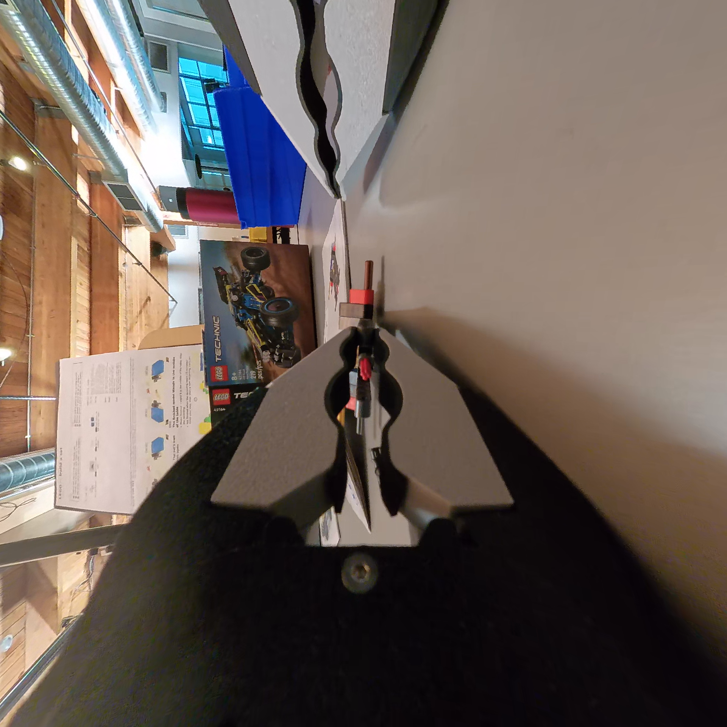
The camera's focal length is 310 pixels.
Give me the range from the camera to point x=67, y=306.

3.8 meters

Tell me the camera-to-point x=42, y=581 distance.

3.4 meters

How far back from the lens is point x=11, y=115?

3.4 meters

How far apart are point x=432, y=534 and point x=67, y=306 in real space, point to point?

5.3 meters

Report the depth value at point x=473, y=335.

0.1 meters

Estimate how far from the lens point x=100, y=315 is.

4.9 meters

